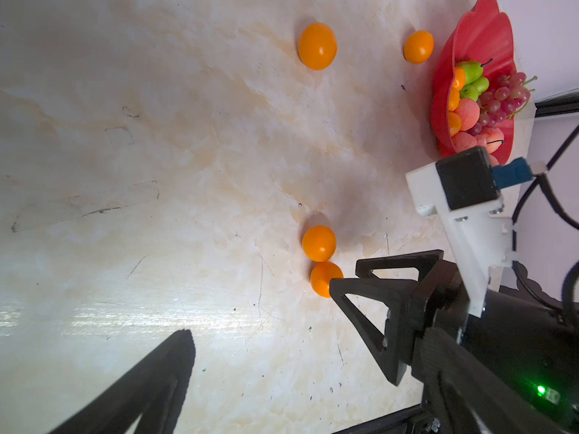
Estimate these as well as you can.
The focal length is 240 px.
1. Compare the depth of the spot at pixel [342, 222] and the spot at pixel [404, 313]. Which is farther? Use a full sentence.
Between the spot at pixel [342, 222] and the spot at pixel [404, 313], the more distant from the lens is the spot at pixel [342, 222].
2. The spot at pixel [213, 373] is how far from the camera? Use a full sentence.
From the viewpoint of this photo, the spot at pixel [213, 373] is 8.2 inches away.
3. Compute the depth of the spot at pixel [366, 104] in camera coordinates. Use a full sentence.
Measured from the camera, the spot at pixel [366, 104] is 10.4 inches away.
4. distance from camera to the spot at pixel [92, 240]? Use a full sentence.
In this image, the depth of the spot at pixel [92, 240] is roughly 6.2 inches.
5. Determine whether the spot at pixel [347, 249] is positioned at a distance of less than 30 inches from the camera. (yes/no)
Yes
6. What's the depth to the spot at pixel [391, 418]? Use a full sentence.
The distance from the camera to the spot at pixel [391, 418] is 14.6 inches.
